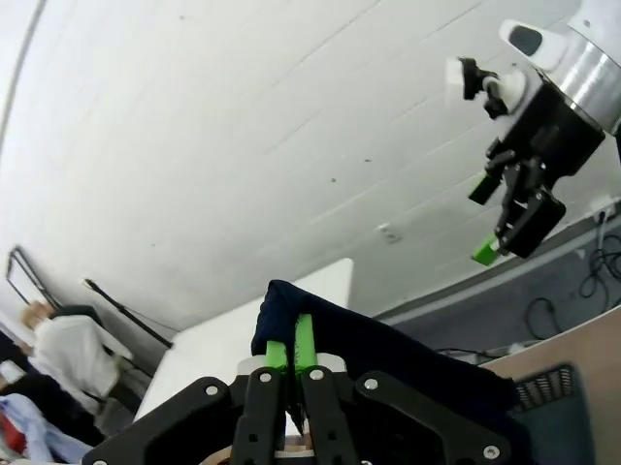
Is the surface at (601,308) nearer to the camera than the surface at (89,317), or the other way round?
the surface at (601,308)
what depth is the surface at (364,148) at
139 centimeters
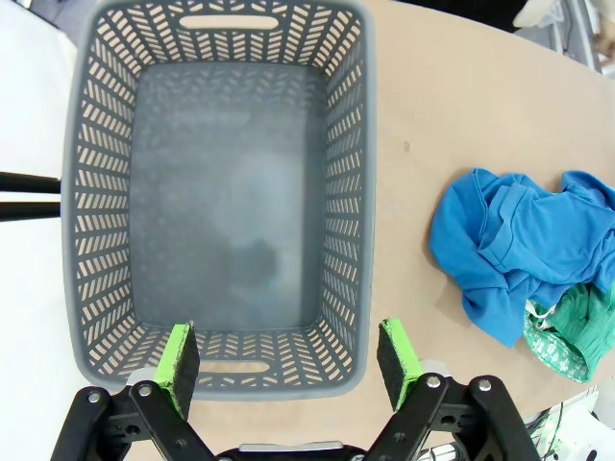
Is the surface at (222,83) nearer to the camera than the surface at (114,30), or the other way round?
the surface at (114,30)
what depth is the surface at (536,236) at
34 centimeters
